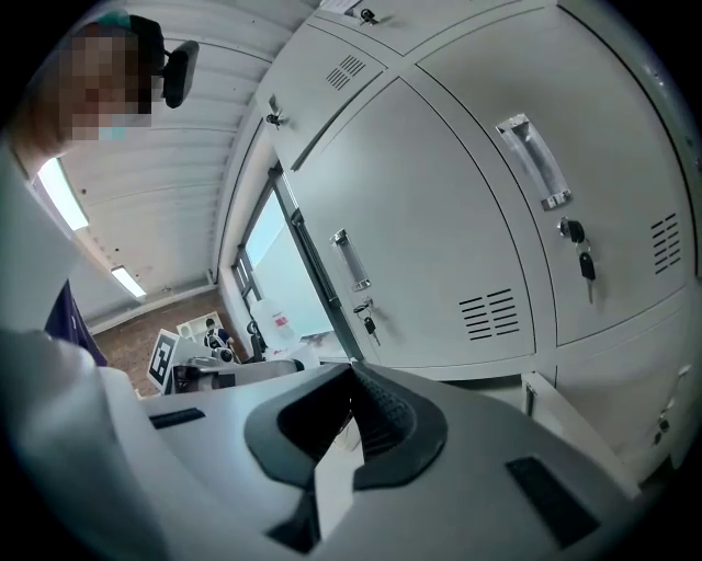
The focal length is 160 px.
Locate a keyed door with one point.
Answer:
(582, 261)

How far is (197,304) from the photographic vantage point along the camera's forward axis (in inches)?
117.02

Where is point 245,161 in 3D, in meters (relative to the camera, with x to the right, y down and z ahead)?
(-1.056, -1.202, 1.266)

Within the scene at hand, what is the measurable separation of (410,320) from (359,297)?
0.097 m

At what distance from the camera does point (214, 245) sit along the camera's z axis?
2.404 m

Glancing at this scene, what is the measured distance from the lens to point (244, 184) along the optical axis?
4.788 feet

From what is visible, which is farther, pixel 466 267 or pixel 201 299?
pixel 201 299

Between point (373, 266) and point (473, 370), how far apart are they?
8.72 inches

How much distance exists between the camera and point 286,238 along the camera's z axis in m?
1.649

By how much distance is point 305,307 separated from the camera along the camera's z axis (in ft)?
5.891

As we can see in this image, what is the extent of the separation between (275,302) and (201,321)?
10.816 feet

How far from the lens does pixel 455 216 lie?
16.6 cm

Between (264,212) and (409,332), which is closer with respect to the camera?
(409,332)

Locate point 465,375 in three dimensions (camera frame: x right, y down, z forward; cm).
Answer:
(17.4, 14.2, 20.3)

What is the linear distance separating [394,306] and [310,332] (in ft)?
6.130

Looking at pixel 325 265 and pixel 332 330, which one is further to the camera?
pixel 332 330

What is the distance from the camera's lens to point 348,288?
0.302 metres

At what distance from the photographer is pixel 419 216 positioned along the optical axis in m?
0.192
